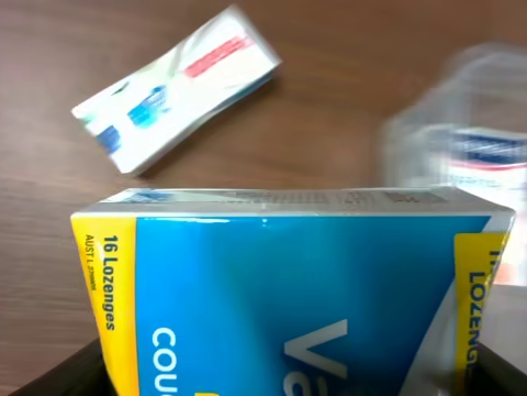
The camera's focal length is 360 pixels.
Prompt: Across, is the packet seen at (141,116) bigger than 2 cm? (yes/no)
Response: yes

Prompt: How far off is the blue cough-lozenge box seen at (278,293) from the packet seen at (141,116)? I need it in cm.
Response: Approximately 18.7 cm.

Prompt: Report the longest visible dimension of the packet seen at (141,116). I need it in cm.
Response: 12.1 cm, roughly.

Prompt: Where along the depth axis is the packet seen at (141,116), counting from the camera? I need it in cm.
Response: I'd estimate 21.5 cm.

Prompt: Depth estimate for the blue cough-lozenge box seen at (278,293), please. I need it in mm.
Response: The camera is 63 mm from the blue cough-lozenge box seen at (278,293).

